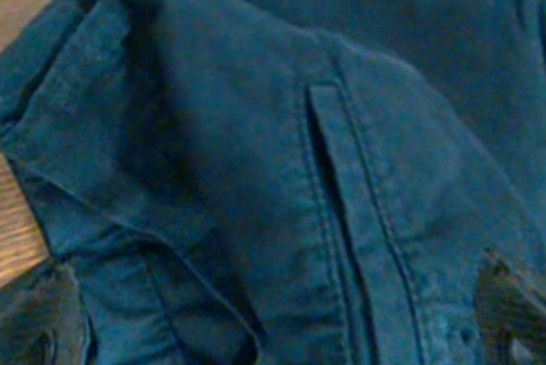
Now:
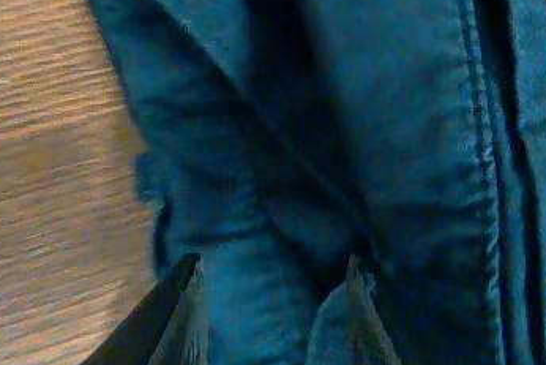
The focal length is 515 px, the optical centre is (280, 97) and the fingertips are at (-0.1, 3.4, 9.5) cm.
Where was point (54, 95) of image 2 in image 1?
out of view
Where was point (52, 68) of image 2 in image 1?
out of view
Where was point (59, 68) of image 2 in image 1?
out of view
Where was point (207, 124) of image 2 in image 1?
[120, 264]
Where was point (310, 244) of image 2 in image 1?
[212, 352]
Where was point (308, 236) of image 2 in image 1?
[210, 346]
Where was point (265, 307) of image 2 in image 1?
out of view
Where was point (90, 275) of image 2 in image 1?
out of view
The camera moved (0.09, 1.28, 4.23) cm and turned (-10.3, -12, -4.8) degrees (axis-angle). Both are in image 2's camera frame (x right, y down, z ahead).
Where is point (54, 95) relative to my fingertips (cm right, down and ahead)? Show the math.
Same point in image 1: out of view, so can't triangulate
Depth by eye: about 13.6 cm
Right of the camera = (x - centre x) * depth / focal length = (54 - 280) * 13.6 / 515 = -6.0 cm
Down from the camera = (y - centre y) * depth / focal length = (95 - 97) * 13.6 / 515 = -0.1 cm
From the fingertips = (right, down, depth) - fingertips = (-6.0, -0.1, 13.6) - (-0.1, 3.4, 9.5) = (-5.9, -3.5, 4.1) cm
Between the fingers? no
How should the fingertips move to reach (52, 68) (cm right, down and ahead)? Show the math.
Same point in image 1: out of view, so can't triangulate
Depth by eye: about 13.7 cm
Right of the camera = (x - centre x) * depth / focal length = (52 - 280) * 13.7 / 515 = -6.1 cm
Down from the camera = (y - centre y) * depth / focal length = (68 - 97) * 13.7 / 515 = -0.8 cm
From the fingertips = (right, down, depth) - fingertips = (-6.1, -0.8, 13.7) - (-0.1, 3.4, 9.5) = (-6.0, -4.2, 4.2) cm
Between the fingers? no
